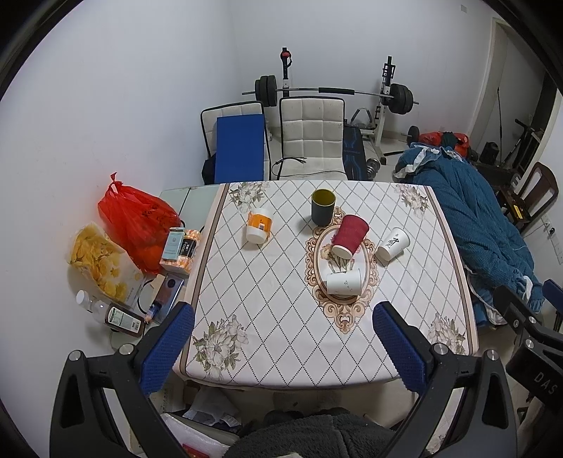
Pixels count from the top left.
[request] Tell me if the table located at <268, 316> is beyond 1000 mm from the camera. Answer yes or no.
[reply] no
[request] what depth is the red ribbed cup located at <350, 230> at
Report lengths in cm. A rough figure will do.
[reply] It's 59 cm away.
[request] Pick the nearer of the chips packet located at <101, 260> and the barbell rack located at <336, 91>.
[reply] I'd say the chips packet.
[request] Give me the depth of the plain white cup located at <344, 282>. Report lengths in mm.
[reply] I'd estimate 515 mm.
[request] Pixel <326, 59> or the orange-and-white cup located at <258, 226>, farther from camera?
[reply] Pixel <326, 59> lies farther out.
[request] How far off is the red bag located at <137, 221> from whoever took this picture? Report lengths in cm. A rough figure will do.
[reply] The depth is 56 cm.
